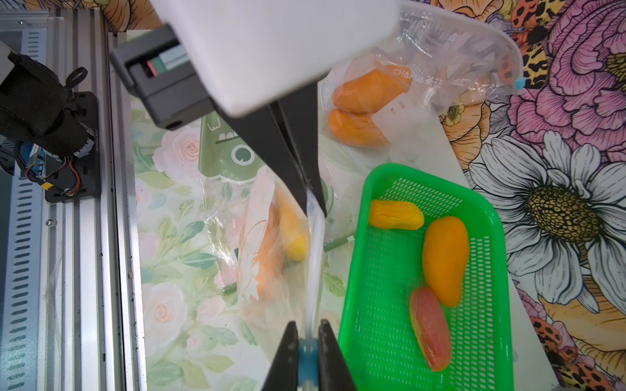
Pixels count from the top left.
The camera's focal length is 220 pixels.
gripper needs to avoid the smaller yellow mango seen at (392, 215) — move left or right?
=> Left
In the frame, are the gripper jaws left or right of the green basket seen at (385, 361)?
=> Left
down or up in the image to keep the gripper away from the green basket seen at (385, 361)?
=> Up
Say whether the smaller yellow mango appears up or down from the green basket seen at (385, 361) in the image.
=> Up
